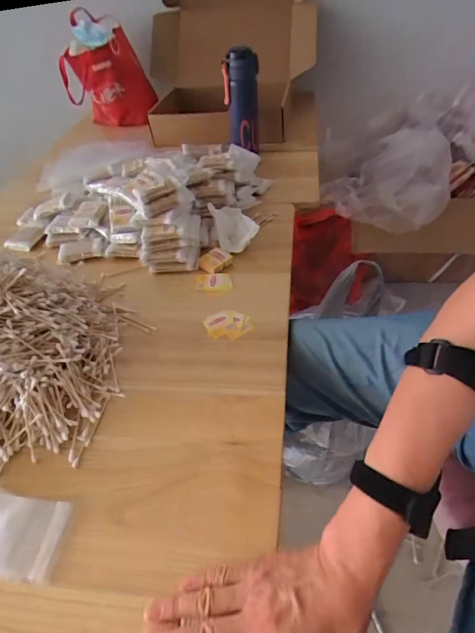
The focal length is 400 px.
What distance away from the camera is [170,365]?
0.537 metres

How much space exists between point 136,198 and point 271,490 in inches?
20.24

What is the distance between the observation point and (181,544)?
1.228 feet

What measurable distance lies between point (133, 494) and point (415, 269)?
112.4 centimetres

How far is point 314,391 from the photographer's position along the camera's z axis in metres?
0.555

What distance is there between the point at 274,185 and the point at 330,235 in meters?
0.338

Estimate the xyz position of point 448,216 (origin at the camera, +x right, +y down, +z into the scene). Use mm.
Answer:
(599, -284, 1130)

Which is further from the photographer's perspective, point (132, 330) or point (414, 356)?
point (132, 330)

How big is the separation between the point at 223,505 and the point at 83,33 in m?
1.357

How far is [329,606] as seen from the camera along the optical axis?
294mm

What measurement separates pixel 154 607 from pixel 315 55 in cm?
125.1

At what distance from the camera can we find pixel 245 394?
489 millimetres

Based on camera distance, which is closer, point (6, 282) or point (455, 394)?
point (455, 394)

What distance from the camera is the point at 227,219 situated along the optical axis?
718 millimetres

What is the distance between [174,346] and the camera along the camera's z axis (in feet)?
1.858

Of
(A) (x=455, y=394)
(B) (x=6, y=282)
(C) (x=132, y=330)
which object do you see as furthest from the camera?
(C) (x=132, y=330)

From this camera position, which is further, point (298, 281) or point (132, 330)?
point (298, 281)

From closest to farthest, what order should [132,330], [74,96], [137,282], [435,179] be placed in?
[132,330]
[137,282]
[435,179]
[74,96]

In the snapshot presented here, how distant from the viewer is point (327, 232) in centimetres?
115.9

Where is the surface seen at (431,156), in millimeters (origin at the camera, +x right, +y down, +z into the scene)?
(539, -444, 1115)

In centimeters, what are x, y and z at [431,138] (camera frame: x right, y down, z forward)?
(55.1, -50.5, 114.0)

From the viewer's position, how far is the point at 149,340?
575 millimetres

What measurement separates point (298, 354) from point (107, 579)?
33.5 centimetres
